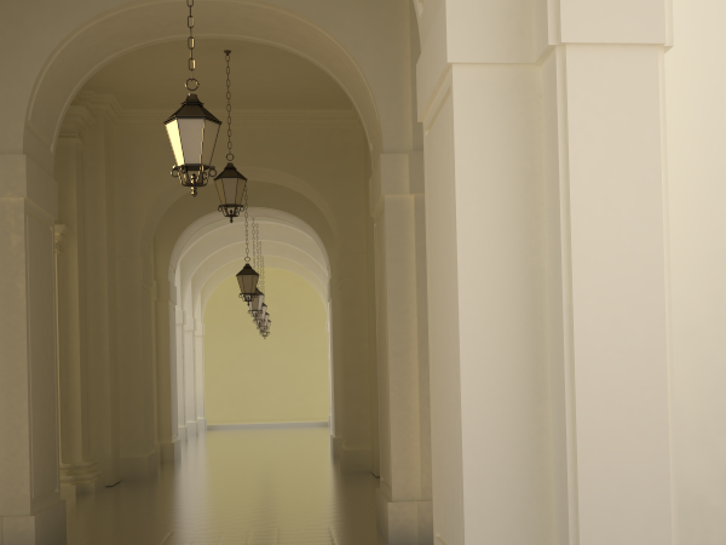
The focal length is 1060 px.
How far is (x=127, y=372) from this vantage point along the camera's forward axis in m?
19.0

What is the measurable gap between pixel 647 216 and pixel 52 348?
7656mm

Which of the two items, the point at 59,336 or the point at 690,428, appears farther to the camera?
the point at 59,336

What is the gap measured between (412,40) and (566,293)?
564 cm

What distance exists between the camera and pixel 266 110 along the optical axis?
19.5m

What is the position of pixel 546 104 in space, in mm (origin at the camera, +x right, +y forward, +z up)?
(1108, 6474, 1005)

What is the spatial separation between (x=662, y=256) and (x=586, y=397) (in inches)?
37.0

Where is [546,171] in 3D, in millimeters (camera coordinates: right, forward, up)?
(1115, 6479, 609)

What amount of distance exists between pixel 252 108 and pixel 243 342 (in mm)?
27177

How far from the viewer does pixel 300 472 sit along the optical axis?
19.5m

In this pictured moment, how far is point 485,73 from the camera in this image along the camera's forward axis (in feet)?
21.6

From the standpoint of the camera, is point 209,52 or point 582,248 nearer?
point 582,248

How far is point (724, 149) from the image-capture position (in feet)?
26.6

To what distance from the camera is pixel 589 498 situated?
19.5 ft

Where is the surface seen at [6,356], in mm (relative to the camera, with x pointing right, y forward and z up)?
(-3524, 10592, -841)

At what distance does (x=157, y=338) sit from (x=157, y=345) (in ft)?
0.53

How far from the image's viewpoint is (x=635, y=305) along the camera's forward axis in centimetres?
609

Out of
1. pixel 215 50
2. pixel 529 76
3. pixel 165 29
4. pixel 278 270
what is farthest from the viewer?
pixel 278 270

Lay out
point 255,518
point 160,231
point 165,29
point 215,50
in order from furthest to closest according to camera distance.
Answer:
point 160,231, point 215,50, point 255,518, point 165,29

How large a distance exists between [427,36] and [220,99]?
38.8ft

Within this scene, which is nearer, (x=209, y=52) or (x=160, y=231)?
(x=209, y=52)

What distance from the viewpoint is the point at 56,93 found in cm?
1169

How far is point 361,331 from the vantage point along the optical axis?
763 inches
